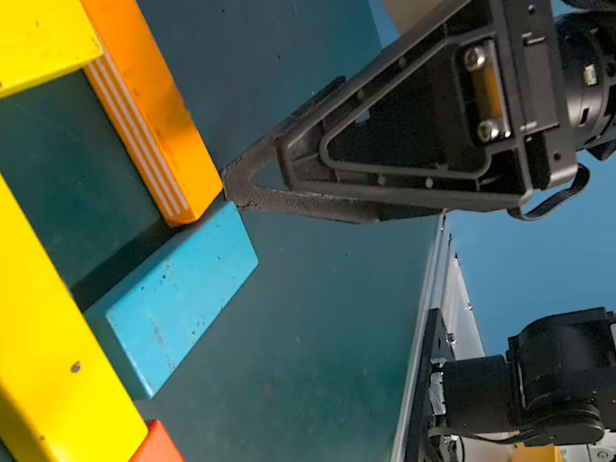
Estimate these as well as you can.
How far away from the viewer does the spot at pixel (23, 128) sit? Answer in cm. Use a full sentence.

Measured from the camera, the spot at pixel (23, 128) is 14.4 cm away.

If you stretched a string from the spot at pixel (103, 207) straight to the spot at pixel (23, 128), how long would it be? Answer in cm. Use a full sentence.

The spot at pixel (103, 207) and the spot at pixel (23, 128) sit about 3.2 cm from each other.

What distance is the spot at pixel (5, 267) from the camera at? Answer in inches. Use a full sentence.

From the lens, the spot at pixel (5, 267) is about 4.6 in away.

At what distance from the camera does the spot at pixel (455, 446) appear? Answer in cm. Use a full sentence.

The camera sees the spot at pixel (455, 446) at a depth of 45.2 cm.

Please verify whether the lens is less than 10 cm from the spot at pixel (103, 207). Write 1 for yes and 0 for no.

0

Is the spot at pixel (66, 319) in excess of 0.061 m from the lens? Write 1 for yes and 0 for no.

1

